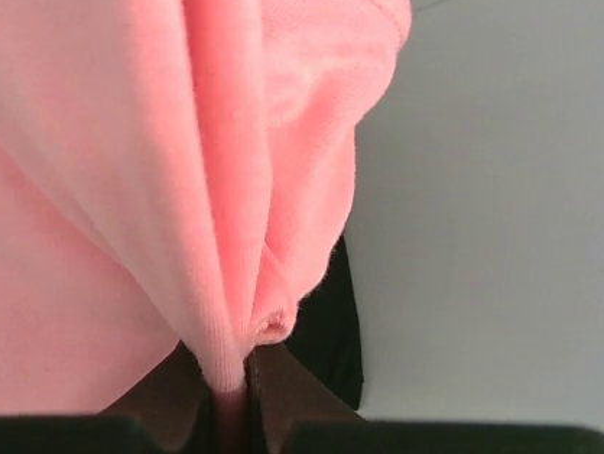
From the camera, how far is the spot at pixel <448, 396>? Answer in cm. 35.1
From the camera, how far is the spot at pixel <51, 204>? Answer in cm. 16.8
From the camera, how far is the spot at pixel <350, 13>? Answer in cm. 12.8
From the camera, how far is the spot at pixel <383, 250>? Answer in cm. 38.2
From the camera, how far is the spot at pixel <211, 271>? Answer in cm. 11.0
